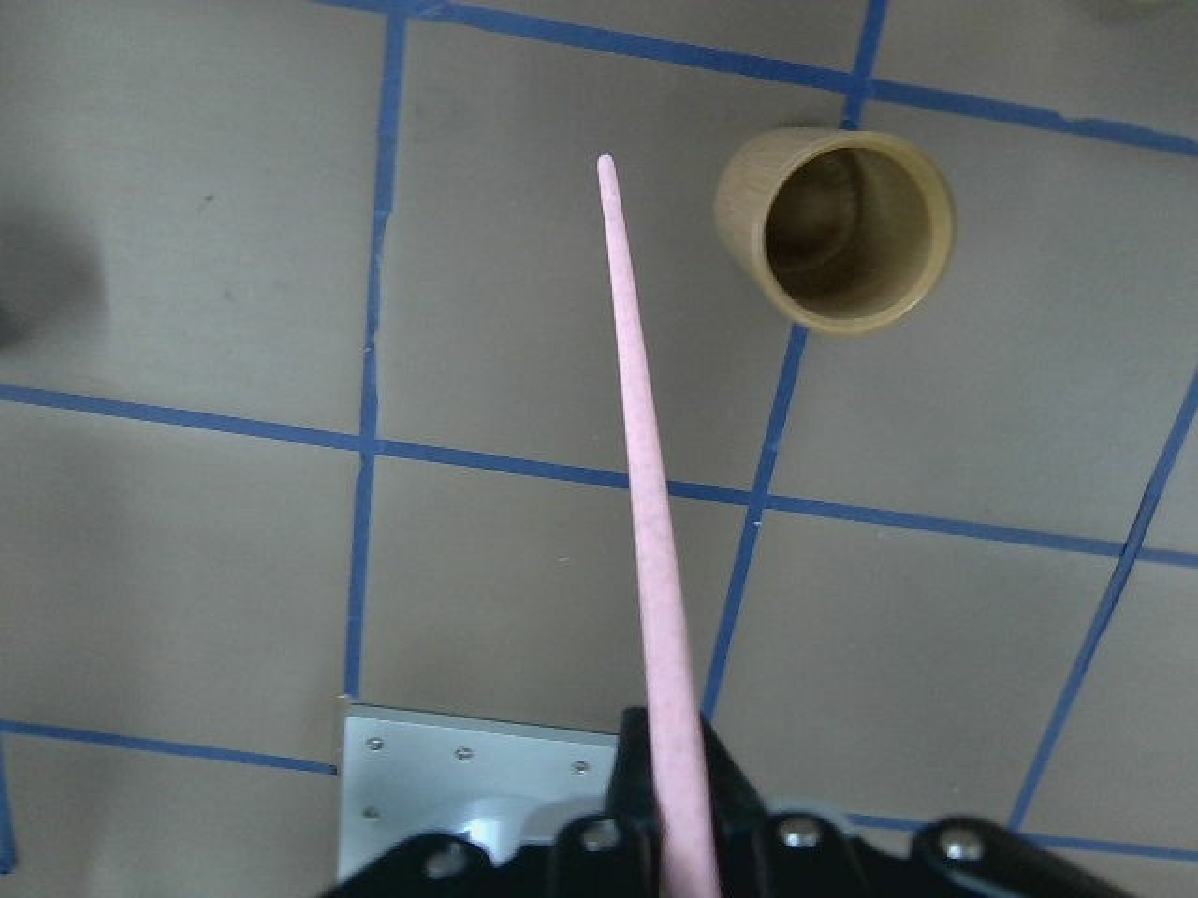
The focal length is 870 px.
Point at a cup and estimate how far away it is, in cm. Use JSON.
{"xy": [833, 219], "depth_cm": 46.3}
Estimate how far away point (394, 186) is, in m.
0.468
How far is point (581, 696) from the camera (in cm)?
58.7
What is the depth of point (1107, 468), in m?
0.528
